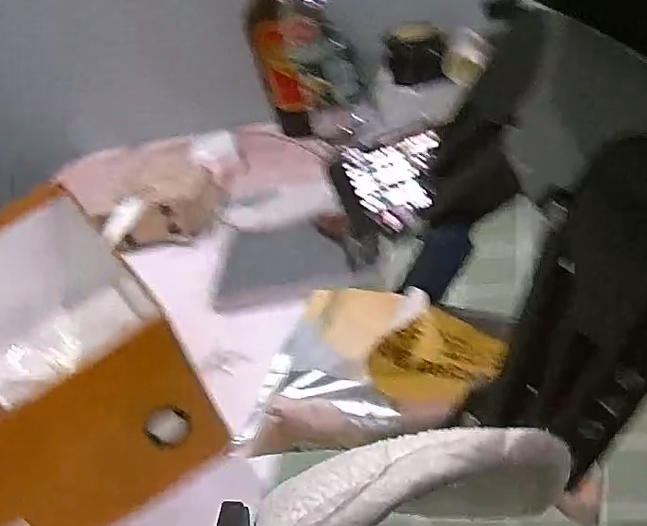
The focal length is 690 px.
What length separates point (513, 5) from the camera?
620 millimetres

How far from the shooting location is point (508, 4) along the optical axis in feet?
2.042

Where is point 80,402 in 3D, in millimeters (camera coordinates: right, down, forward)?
(-128, 72, 345)

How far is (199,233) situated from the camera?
658 millimetres

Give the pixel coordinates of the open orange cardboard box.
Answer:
(29, 376)

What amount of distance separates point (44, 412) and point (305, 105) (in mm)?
501

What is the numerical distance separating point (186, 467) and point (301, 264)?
0.214 meters

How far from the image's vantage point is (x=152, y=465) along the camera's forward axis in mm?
386

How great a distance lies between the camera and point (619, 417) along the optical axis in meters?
0.145

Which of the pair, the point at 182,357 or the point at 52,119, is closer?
the point at 182,357

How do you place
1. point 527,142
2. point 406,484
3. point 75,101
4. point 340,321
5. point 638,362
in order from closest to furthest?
point 406,484 → point 638,362 → point 527,142 → point 340,321 → point 75,101

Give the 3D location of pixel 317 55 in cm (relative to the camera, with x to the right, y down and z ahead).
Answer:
(-0.3, -19.9, 64.3)

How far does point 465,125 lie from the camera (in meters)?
0.236

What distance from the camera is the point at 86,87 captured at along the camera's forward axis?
885 mm

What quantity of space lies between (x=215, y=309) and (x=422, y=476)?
45.6 cm

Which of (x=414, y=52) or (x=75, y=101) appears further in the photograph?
(x=75, y=101)

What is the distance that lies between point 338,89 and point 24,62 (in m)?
0.498

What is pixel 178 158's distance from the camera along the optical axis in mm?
837
